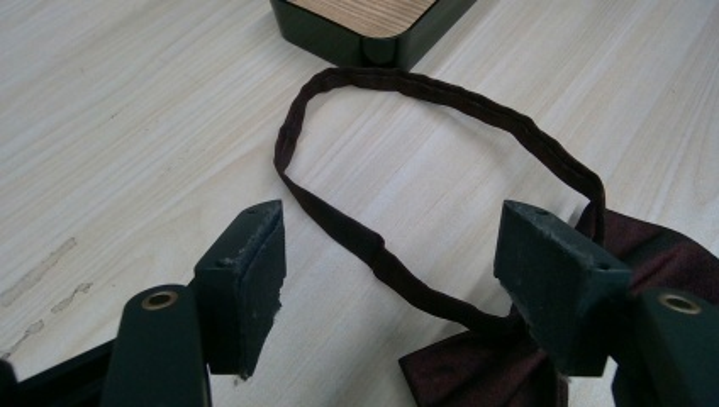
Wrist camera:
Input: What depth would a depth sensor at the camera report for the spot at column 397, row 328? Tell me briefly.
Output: Depth: 0.149 metres.
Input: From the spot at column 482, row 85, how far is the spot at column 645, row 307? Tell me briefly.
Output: Estimated: 0.169 metres.
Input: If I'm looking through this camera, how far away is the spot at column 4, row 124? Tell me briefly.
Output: I'd say 0.216 metres.
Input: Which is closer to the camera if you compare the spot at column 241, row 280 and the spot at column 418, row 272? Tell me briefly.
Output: The spot at column 241, row 280 is the nearer one.
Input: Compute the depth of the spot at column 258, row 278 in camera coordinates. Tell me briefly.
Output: Close to 0.079 metres.
